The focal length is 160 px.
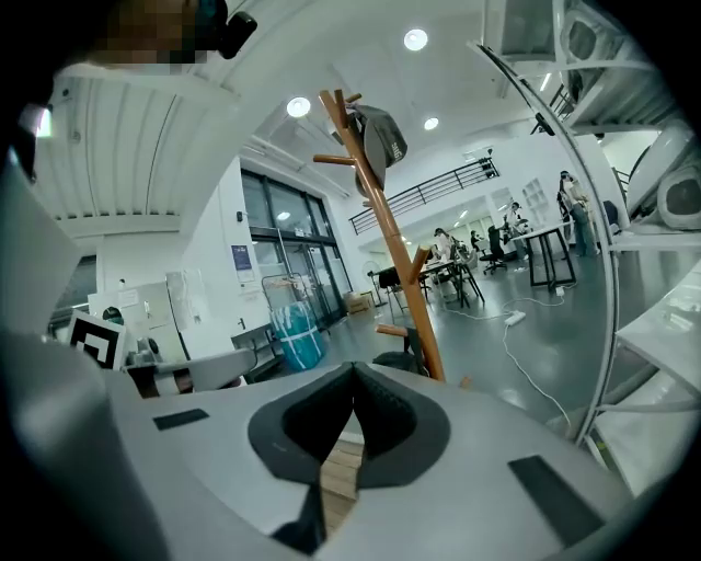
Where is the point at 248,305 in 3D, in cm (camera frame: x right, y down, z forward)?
(-170.3, 39.5, 237.2)

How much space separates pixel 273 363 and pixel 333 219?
15.653ft

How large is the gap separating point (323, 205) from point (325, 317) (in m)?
3.970

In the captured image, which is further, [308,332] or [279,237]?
[279,237]

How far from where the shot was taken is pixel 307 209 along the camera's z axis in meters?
4.966

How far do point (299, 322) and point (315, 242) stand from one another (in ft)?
10.411

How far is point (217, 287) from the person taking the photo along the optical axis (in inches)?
79.26

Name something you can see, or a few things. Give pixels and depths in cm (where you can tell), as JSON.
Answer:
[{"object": "coat rack", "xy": [389, 219], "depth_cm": 30.2}, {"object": "backpack", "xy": [397, 361]}]

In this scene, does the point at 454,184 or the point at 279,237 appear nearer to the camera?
the point at 279,237

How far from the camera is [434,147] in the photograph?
4562mm

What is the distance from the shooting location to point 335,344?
273.0cm

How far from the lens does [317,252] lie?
4730 mm

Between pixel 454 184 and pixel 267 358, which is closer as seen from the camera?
pixel 267 358

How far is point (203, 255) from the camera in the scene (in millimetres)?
1923

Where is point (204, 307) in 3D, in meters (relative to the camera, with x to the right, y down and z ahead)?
(-1.780, 0.318, 1.551)

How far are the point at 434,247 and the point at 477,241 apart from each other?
1.280 meters

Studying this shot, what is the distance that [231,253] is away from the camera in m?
2.349

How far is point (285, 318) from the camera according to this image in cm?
202.1
